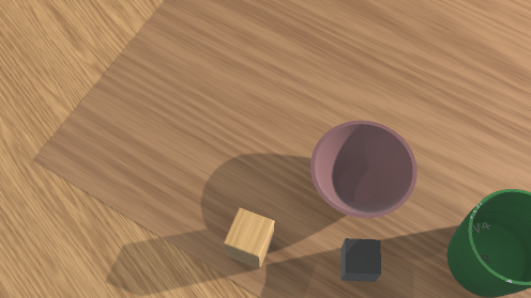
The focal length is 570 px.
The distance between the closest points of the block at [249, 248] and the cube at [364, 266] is 5.6 cm.
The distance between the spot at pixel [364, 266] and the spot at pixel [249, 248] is 8.9 cm.
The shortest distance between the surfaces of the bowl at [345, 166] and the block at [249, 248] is 4.1 cm.
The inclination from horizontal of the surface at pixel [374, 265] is 0 deg.
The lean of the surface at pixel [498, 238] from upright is 90 deg.
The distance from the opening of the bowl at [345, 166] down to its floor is 3.5 cm.
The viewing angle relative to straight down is 25 deg.
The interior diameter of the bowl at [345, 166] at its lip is 7.8 cm.
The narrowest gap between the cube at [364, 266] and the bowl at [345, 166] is 1.6 cm.
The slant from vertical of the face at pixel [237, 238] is 90 deg.
